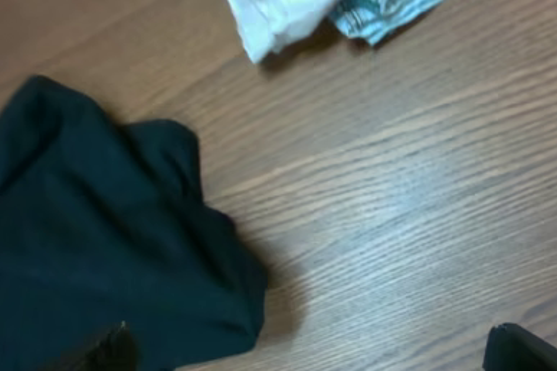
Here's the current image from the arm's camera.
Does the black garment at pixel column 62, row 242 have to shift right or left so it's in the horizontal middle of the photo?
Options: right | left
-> right
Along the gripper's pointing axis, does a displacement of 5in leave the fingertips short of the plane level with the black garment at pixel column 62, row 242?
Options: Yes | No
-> Yes
